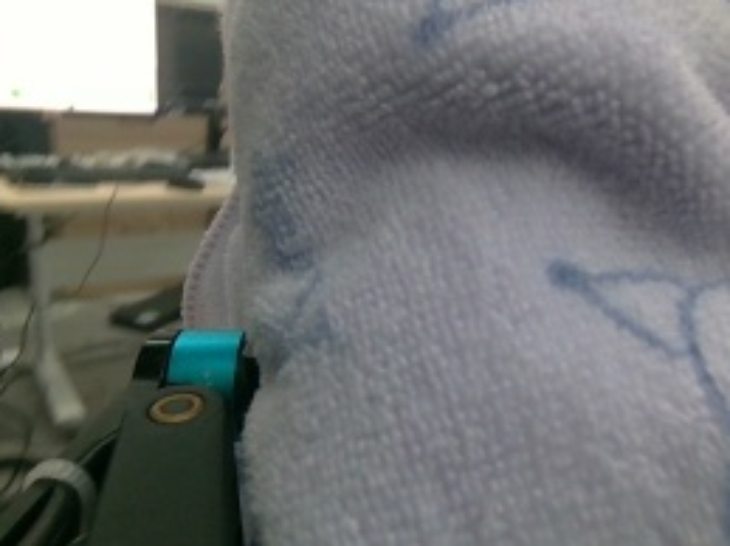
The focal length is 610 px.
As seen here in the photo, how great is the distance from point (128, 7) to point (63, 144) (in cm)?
55.5

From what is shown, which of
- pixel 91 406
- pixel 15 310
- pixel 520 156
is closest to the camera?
pixel 520 156

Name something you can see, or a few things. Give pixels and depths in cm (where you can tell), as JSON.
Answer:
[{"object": "cloth", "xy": [548, 310]}, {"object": "bright screen", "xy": [21, 26], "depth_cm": 177.7}]

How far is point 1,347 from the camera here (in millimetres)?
1984

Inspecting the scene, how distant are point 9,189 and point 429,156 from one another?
1561mm

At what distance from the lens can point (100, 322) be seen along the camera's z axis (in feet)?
7.551

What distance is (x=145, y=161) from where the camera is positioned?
5.873 feet

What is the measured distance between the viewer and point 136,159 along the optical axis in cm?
180.5

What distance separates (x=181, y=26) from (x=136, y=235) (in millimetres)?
749

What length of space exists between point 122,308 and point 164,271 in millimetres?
500

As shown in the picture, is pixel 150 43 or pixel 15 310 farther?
pixel 15 310

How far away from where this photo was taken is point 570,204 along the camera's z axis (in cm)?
6.4

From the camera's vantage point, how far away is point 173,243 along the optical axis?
2.028 m

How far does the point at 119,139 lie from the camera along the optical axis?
7.406 feet

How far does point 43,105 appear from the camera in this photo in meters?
1.867

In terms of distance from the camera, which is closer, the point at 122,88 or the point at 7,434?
the point at 7,434

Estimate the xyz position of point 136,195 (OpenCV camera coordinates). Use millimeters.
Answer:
(-538, -183, 1456)

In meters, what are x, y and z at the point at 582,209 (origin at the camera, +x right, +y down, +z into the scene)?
(0.023, -0.007, 0.064)
